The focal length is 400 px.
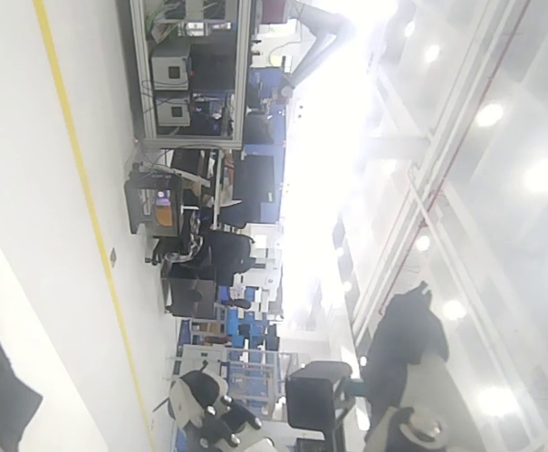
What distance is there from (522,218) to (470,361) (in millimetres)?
2583

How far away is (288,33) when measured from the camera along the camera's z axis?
393.5 cm

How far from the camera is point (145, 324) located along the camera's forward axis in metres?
3.745

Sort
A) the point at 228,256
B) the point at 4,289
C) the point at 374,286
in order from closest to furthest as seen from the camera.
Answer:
1. the point at 4,289
2. the point at 228,256
3. the point at 374,286

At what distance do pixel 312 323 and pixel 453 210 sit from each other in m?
3.646

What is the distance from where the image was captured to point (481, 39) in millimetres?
8828

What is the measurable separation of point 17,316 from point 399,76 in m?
10.705

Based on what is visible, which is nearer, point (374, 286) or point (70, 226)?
point (70, 226)

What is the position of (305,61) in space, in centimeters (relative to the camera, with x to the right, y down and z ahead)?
(18.8, -128.2, 359.0)

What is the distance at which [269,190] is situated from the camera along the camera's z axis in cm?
385.9

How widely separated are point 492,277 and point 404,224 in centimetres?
224.6

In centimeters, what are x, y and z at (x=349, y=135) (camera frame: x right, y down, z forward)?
(144.9, -184.2, 961.7)

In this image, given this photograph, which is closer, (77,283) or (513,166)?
(77,283)

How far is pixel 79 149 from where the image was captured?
84.36 inches

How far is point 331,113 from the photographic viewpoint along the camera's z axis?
30.977 ft

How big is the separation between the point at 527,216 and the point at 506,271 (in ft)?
3.100

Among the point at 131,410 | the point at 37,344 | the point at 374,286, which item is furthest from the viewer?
the point at 374,286

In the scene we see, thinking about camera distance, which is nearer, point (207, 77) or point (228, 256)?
point (207, 77)

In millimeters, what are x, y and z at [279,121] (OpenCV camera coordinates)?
(-14, -1016, 4399)

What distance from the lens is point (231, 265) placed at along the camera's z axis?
4.548 m

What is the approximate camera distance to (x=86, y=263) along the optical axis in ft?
7.326

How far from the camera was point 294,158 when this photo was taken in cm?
932.2

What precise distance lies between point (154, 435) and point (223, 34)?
413.5 centimetres
